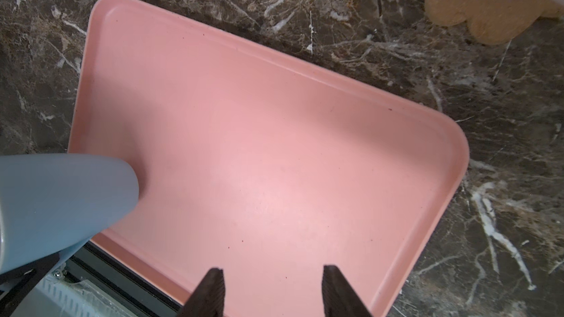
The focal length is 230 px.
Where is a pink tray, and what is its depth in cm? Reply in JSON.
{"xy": [295, 170], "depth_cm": 21.4}
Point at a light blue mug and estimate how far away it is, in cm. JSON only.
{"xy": [36, 203], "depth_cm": 17.2}
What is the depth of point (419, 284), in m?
0.20
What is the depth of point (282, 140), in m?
0.21
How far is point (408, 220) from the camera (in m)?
0.19
